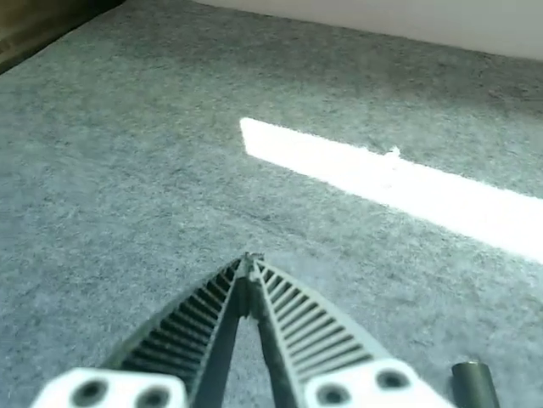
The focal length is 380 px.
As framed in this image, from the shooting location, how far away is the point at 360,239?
0.851ft

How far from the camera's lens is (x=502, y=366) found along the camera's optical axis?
0.203m

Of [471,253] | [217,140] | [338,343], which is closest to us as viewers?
[338,343]

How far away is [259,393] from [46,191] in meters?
0.228

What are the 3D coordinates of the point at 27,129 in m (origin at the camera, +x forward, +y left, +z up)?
(0.355, 0.226, 0.069)

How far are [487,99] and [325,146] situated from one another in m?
0.163

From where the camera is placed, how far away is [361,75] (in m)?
0.387

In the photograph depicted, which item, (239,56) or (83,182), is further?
(239,56)

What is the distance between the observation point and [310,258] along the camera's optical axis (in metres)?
0.252

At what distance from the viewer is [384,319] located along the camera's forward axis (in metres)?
0.223

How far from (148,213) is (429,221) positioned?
0.202 meters

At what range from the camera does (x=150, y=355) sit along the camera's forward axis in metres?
0.085

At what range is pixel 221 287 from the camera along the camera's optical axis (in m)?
0.116

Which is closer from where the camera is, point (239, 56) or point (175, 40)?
point (239, 56)

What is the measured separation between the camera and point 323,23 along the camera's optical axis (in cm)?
46.0

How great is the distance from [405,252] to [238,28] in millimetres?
346

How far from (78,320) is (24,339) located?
0.103 feet

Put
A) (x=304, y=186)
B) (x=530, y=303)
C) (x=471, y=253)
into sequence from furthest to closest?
(x=304, y=186) → (x=471, y=253) → (x=530, y=303)

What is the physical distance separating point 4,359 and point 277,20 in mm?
433

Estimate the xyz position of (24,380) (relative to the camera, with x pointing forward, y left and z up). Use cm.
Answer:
(21.1, 13.7, -9.7)

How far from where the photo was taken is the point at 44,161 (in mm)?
327

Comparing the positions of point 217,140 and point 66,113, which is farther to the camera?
point 66,113

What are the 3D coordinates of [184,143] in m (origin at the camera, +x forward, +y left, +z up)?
(0.333, 0.076, 0.053)
